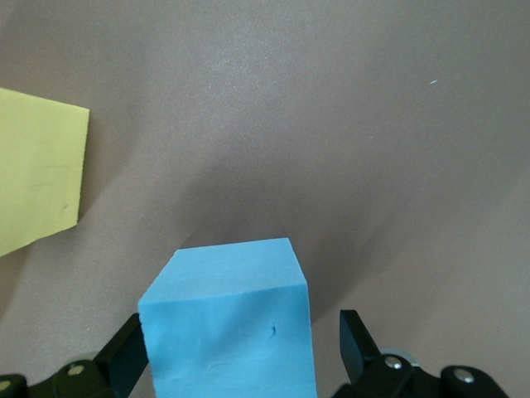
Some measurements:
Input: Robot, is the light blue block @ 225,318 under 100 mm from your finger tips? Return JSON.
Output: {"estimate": true}
